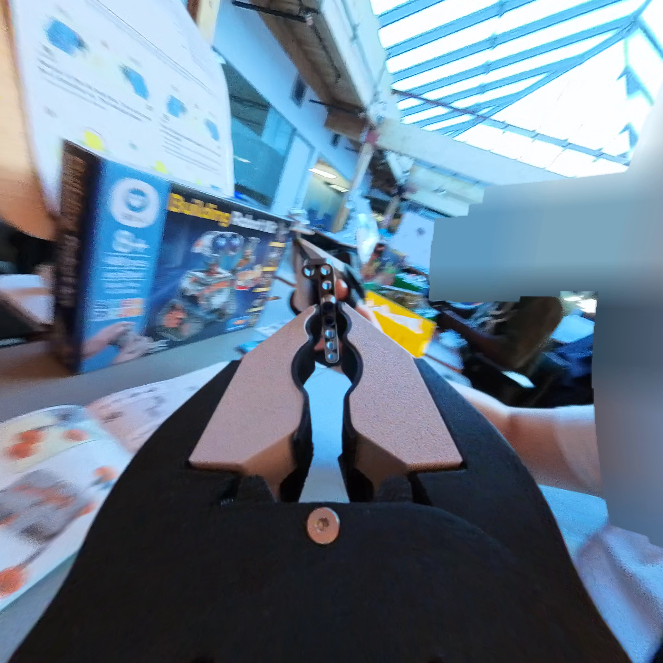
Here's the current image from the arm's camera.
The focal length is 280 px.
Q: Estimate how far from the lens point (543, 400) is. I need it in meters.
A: 1.172 m.
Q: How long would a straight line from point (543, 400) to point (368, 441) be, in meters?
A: 1.437 m.
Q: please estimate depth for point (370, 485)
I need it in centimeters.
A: 28.6 cm.
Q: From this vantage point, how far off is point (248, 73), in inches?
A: 172.7 in.
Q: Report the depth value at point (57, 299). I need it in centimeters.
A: 28.7 cm.
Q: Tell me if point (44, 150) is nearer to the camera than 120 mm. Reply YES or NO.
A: NO.
